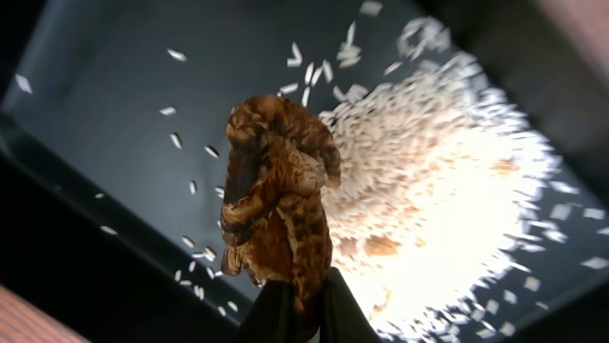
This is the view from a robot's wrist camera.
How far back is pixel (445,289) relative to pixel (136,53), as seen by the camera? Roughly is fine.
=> Pixel (445,289) sits 0.02 meters further back.
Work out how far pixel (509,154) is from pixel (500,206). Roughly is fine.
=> Straight line: 0.02 meters.
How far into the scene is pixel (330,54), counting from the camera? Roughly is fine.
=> Estimated at 0.11 meters.
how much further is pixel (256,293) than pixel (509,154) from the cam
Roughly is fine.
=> 0.04 meters.
